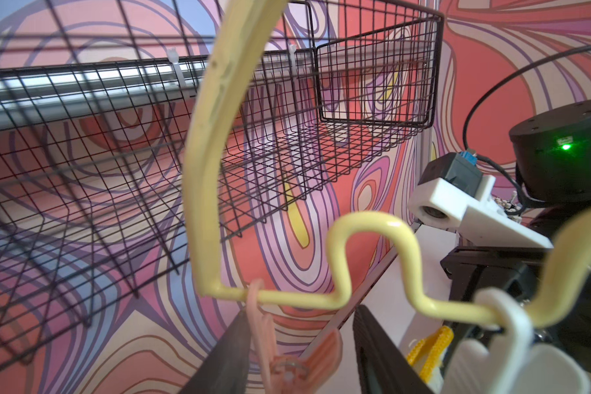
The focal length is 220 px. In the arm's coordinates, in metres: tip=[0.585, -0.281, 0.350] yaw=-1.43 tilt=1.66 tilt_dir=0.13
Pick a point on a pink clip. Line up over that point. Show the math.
Pink clip: at (322, 348)
Going straight down, the gripper lands at: (303, 318)
Offset right in the image ≈ 0.005 m
Offset up in the image ≈ -0.002 m
Image right, in the arm's axes = (cos(yaw), sin(yaw)) = (cos(-1.43), sin(-1.43)) = (0.140, -0.990)
Image up, in the arm's axes = (-sin(yaw), cos(yaw)) = (0.990, 0.140)
Move = offset right × image right + offset up × image up = 0.005 × (0.140, -0.990) + (-0.002) × (0.990, 0.140) = (-0.001, -0.005) m
New position = tip + move = (0.585, -0.281) + (-0.001, -0.005) = (0.584, -0.286) m
Distance to move = √((-0.001)² + (-0.005)²) = 0.005 m
Already lined up (within 0.02 m)? 0.005 < 0.02, so yes
